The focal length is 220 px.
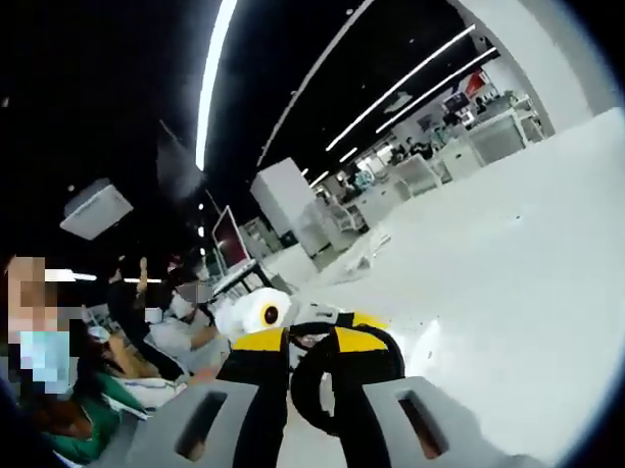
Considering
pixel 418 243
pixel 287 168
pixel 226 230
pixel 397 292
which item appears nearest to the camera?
pixel 397 292

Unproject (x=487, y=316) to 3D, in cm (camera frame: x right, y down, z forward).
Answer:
(16.9, 7.9, 14.5)

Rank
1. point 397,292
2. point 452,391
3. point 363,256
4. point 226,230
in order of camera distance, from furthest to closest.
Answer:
point 226,230, point 363,256, point 397,292, point 452,391

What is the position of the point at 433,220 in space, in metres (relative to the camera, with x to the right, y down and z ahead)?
(0.295, -0.033, 0.468)

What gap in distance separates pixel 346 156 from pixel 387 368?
5.818 meters

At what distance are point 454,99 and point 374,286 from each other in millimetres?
5315

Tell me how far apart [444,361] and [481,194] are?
0.433 meters

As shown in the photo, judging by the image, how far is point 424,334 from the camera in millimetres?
189

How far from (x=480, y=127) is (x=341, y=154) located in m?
4.687

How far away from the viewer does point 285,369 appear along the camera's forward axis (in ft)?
0.234

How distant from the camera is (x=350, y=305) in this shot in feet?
1.167

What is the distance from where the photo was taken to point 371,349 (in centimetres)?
8.2

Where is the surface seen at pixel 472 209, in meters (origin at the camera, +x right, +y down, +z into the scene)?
(0.342, -0.054, 0.369)

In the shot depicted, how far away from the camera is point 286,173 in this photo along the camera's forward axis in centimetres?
550.9

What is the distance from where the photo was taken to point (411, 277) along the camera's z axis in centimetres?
31.4

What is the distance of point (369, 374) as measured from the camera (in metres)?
0.066

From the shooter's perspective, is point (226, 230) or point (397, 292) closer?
point (397, 292)

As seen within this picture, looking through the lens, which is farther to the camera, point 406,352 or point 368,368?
point 406,352

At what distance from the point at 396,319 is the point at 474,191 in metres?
0.431

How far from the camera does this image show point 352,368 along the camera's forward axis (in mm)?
70

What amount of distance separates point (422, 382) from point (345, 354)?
0.117 feet

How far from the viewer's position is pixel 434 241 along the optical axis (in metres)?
0.374

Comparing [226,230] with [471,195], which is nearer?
[471,195]
